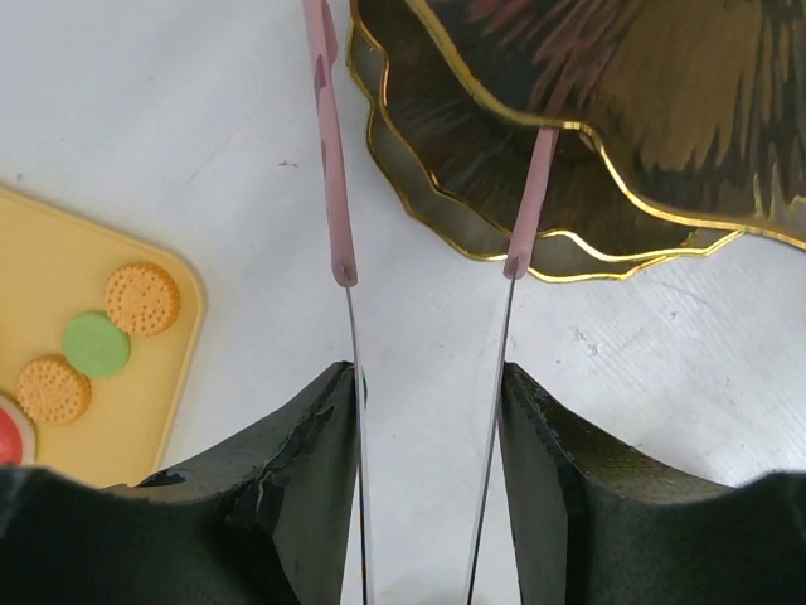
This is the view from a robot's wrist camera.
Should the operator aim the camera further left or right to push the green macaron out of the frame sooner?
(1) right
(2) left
1
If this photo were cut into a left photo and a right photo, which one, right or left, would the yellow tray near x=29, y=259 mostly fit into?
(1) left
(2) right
1
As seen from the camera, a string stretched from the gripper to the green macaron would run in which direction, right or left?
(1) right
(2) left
2
